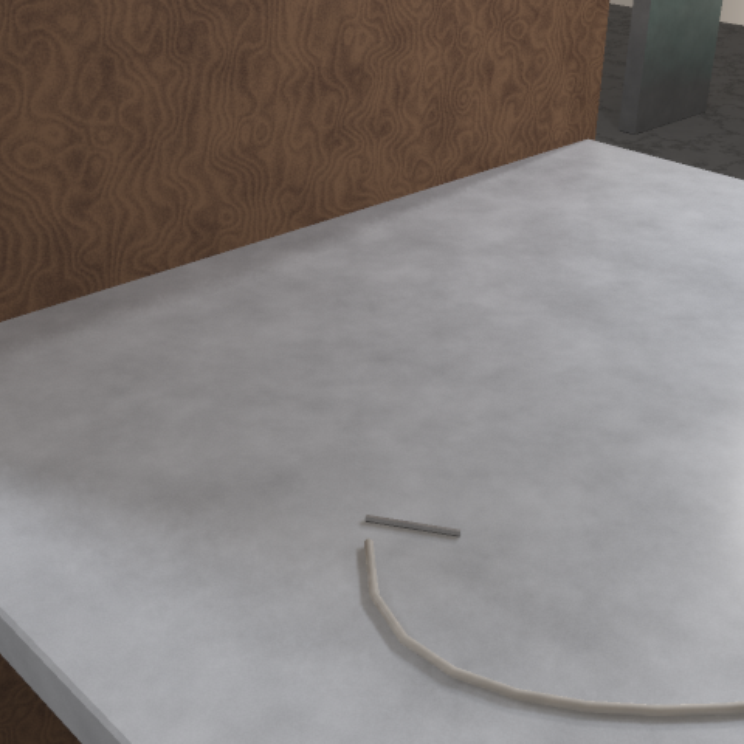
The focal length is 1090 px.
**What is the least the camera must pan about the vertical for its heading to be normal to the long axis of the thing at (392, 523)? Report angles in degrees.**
Approximately 15°

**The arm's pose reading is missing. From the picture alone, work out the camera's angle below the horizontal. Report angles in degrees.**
Approximately 28°

